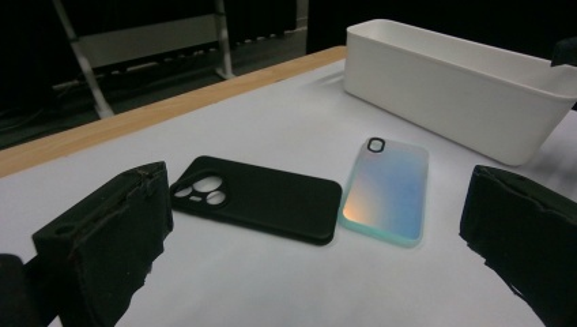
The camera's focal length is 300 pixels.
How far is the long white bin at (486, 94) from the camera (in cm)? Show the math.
Actual size ≈ 25.5 cm
Edges: (346, 66), (560, 120)
Apparent size = √((560 - 346)² + (120 - 66)²) = 221 px
Depth = focal length × actual size / apparent size = 300 × 25.5 / 221 = 34.6 cm
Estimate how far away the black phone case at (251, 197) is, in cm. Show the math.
Actual size ≈ 16.2 cm
Edges: (174, 182), (337, 215)
Apparent size = √((337 - 174)² + (215 - 182)²) = 166 px
Depth = focal length × actual size / apparent size = 300 × 16.2 / 166 = 29.3 cm
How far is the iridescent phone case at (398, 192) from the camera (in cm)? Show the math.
Actual size ≈ 7.7 cm
Edges: (350, 179), (425, 200)
Apparent size = √((425 - 350)² + (200 - 179)²) = 78 px
Depth = focal length × actual size / apparent size = 300 × 7.7 / 78 = 29.6 cm
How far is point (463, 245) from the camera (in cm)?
25.9
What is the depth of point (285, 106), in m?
0.436
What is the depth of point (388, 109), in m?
0.423
